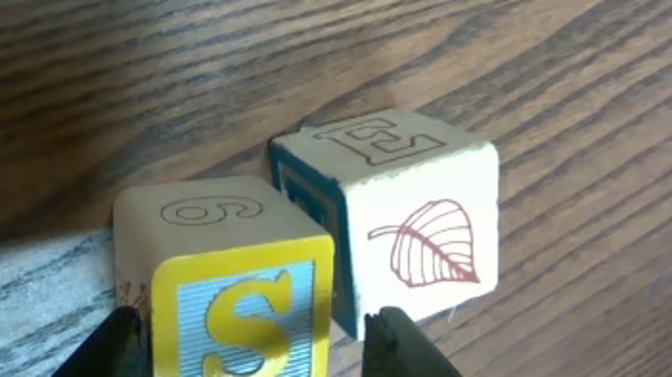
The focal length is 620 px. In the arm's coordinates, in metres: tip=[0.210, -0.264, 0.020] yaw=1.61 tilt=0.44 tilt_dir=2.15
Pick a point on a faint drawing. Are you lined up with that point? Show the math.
Faint drawing: pixel (431, 245)
Going straight down, the gripper lands at: (242, 342)
Offset right in the picture ≈ 0.032 m
Offset up in the picture ≈ 0.011 m
Picture right, in the arm's axes = (cos(yaw), sin(yaw)) = (cos(1.61), sin(1.61)) = (-0.039, 0.999)
Picture up, in the arm's axes = (-sin(yaw), cos(yaw)) = (-0.999, -0.039)
Move = offset right · picture right + offset up · picture up = 0.032 · (-0.039, 0.999) + 0.011 · (-0.999, -0.039) = (-0.012, 0.032) m
Target = tip + move = (0.210, -0.264) + (-0.012, 0.032) = (0.198, -0.232) m
Distance to move = √((-0.012)² + 0.032²) = 0.034 m
Lined up (within 0.02 m)? 0.034 ≥ 0.02, so no
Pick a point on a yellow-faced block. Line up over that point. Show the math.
Yellow-faced block: pixel (223, 253)
Going straight down, the gripper lands at: (242, 342)
Offset right in the picture ≈ -0.004 m
Offset up in the picture ≈ 0.016 m
Picture right, in the arm's axes = (cos(yaw), sin(yaw)) = (cos(1.61), sin(1.61)) = (-0.039, 0.999)
Picture up, in the arm's axes = (-sin(yaw), cos(yaw)) = (-0.999, -0.039)
Move = offset right · picture right + offset up · picture up = -0.004 · (-0.039, 0.999) + 0.016 · (-0.999, -0.039) = (-0.016, -0.005) m
Target = tip + move = (0.210, -0.264) + (-0.016, -0.005) = (0.194, -0.269) m
Distance to move = √((-0.016)² + (-0.005)²) = 0.017 m
Lined up before moving (within 0.02 m)? 0.017 < 0.02, so yes
